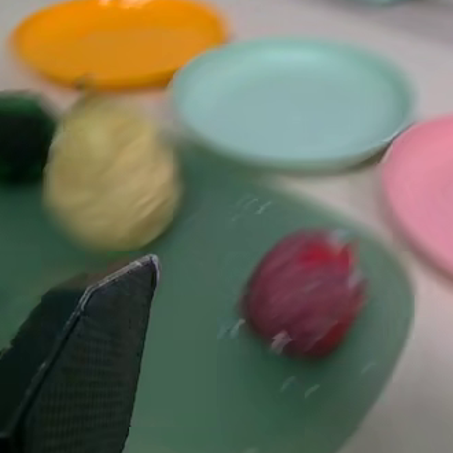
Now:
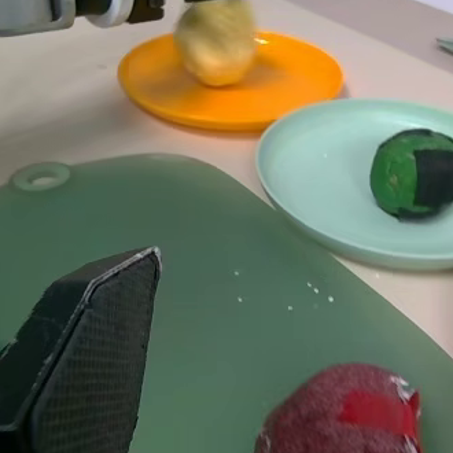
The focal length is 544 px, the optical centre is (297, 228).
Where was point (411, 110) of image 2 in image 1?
[294, 45]
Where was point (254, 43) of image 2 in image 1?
[135, 3]
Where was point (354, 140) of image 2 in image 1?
[251, 77]
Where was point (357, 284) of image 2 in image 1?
[282, 191]
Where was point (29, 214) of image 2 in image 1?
out of view
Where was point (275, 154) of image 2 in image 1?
[186, 98]
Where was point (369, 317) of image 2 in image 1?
[300, 212]
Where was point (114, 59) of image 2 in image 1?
out of view
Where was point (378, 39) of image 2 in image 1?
out of view
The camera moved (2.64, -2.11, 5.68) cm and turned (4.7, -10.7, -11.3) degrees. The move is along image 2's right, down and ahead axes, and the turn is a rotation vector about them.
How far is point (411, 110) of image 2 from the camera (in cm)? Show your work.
Same point in image 1: (294, 45)
Lens distortion: small
Without the rotation = (294, 45) rotated by (-4.7, 10.7, 11.3) degrees = (427, 103)
Parallax in x = 427 - 411 = 16 px
Pixels from centre = 427 - 297 = 130 px
Depth = (focal length * move right - pixels from centre * move ahead) / parallax = (544 * 2.64 - 130 * 5.68) / 16 = (1436.16 - 738.4) / 16 = 697.76 / 16 = 43.6 cm
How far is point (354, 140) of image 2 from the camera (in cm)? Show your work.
Same point in image 1: (251, 77)
Lens distortion: small
Without the rotation = (251, 77) rotated by (-4.7, 10.7, 11.3) degrees = (378, 127)
Parallax in x = 378 - 354 = 24 px
Pixels from centre = 378 - 297 = 81 px
Depth = (focal length * move right - pixels from centre * move ahead) / parallax = (544 * 2.64 - 81 * 5.68) / 24 = (1436.16 - 460.08) / 24 = 976.08 / 24 = 40.7 cm
